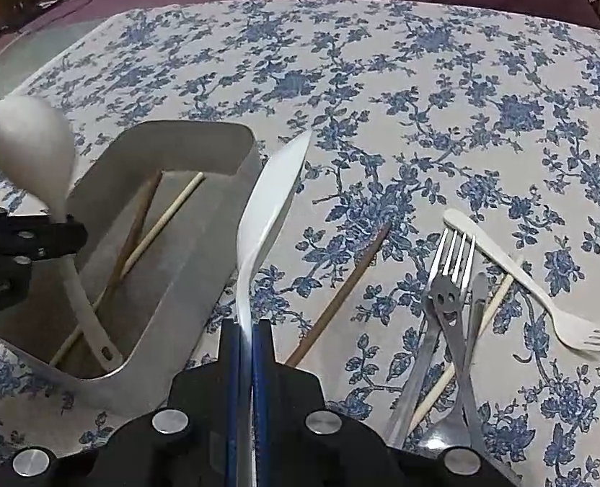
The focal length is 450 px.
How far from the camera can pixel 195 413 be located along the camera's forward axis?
0.084m

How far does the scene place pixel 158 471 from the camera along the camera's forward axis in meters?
0.068

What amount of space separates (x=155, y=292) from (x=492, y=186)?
0.849 ft

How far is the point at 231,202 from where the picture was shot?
0.278m

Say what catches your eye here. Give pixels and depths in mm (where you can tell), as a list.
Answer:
- blue floral cloth [536,100]: 386 mm
- pale plastic fork [529,280]: 255 mm
- brown chopstick [342,295]: 274 mm
- tray [176,258]
- paddle [32,150]: 189 mm

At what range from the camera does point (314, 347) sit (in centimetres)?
25.4

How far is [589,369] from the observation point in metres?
0.215

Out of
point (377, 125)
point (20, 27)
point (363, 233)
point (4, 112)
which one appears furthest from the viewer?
point (20, 27)

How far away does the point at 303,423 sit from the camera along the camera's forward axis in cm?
8.4

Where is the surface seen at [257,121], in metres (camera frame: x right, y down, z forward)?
(-0.040, -0.117, 0.413)

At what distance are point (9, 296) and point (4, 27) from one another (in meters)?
1.850

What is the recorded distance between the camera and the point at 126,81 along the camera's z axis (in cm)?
51.8

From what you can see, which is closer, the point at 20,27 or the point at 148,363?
the point at 148,363

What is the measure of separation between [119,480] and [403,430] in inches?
7.22

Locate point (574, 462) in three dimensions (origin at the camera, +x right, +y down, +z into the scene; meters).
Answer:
(0.151, 0.117, 0.184)

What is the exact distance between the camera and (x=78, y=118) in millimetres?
478

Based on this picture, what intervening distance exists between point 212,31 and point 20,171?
48.6 cm

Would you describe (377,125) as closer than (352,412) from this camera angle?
No
